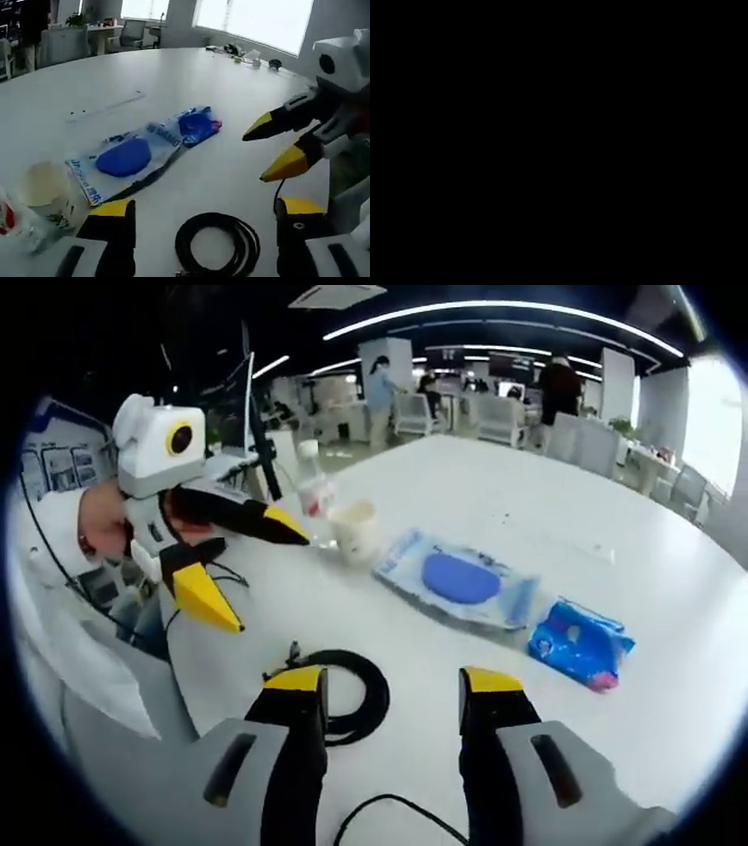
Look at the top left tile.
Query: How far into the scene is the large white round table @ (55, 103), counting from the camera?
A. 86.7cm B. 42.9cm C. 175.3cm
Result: B
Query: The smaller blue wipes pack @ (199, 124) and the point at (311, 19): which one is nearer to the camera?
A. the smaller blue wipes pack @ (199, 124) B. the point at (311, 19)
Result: A
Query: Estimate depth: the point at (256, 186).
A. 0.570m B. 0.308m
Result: B
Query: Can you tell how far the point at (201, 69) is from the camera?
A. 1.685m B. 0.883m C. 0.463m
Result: B
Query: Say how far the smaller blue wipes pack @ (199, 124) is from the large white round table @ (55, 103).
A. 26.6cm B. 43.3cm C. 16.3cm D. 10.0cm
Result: B
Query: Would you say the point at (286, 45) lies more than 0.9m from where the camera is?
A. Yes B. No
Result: A
